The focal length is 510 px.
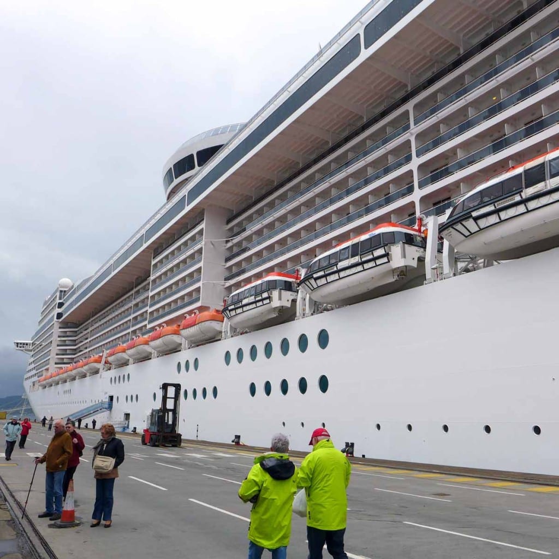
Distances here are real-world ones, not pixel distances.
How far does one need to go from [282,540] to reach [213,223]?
38303 mm

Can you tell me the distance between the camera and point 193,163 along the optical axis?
50312mm

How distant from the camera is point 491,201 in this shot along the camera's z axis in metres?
16.0

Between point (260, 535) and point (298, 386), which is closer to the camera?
point (260, 535)

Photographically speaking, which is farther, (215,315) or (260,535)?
(215,315)

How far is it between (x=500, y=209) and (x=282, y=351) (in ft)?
44.1

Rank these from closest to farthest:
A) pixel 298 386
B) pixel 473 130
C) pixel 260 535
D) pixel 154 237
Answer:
pixel 260 535
pixel 473 130
pixel 298 386
pixel 154 237

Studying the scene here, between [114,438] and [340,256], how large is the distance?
15085 millimetres

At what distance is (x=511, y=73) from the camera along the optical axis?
19.8m

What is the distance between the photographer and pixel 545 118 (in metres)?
18.0

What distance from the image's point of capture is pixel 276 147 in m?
33.0

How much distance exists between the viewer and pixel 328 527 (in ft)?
15.0

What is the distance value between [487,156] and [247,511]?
53.8 feet

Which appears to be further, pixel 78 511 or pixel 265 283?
pixel 265 283

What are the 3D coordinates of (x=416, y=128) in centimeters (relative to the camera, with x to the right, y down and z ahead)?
(643, -707, 2378)

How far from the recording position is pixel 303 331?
971 inches

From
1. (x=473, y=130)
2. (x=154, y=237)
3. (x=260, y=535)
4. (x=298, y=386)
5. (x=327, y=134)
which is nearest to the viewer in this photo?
(x=260, y=535)

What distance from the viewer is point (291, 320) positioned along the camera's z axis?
94.8 feet

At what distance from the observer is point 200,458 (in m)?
21.0

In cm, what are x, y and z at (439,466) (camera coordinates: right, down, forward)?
(533, 625, 1695)

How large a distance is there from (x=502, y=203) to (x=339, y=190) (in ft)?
47.9

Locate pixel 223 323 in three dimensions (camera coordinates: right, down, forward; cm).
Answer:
(-360, 282, 3262)

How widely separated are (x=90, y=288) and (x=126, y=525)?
68.3 metres
